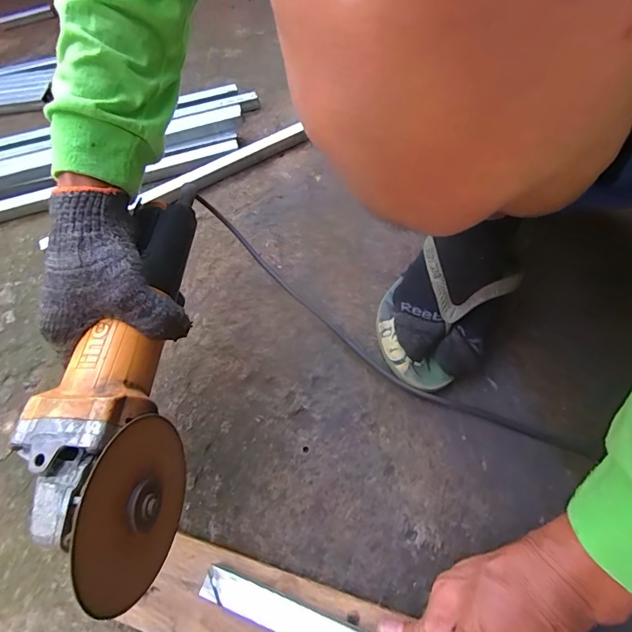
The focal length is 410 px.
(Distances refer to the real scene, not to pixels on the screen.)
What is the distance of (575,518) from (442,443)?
0.134 metres

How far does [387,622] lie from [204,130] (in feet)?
1.950

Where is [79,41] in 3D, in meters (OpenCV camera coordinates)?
(-0.168, -0.196, 0.279)

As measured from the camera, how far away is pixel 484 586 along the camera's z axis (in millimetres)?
260

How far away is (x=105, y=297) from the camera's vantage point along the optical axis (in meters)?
0.283

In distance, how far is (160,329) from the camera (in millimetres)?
302

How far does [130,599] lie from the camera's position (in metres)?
0.257

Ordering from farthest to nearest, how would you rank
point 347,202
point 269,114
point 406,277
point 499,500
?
point 269,114, point 347,202, point 406,277, point 499,500

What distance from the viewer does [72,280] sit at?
0.284m

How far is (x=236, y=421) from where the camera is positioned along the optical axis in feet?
1.337

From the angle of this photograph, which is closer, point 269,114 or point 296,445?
point 296,445

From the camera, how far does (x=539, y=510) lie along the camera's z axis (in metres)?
0.347

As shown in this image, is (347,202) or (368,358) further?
(347,202)

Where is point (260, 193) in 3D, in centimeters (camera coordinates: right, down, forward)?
(-7.6, -17.2, 55.9)

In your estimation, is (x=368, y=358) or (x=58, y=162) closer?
(x=58, y=162)

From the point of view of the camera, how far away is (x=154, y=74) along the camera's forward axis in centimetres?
31.4

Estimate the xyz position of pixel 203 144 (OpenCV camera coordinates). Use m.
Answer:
(-0.164, -0.251, 0.582)

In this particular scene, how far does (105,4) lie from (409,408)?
409mm

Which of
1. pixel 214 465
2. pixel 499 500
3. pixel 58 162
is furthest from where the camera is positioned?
pixel 214 465

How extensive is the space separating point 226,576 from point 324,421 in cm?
14.0

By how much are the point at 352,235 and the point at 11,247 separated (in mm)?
451

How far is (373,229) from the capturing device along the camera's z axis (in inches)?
19.95

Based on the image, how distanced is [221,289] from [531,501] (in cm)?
36.4
